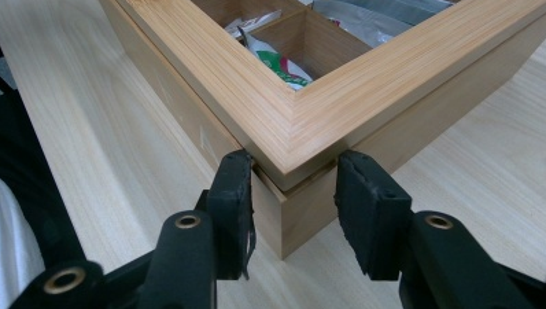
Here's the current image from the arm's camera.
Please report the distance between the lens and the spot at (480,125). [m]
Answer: 0.208 meters
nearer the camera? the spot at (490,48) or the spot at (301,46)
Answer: The spot at (490,48)
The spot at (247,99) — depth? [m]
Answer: 0.086 meters
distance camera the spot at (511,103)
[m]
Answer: 0.219 meters
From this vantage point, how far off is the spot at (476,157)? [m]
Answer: 0.194 meters
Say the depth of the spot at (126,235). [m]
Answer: 0.171 meters
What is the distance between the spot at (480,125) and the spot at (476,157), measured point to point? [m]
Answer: 0.029 meters
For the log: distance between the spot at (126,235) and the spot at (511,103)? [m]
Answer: 0.276 meters
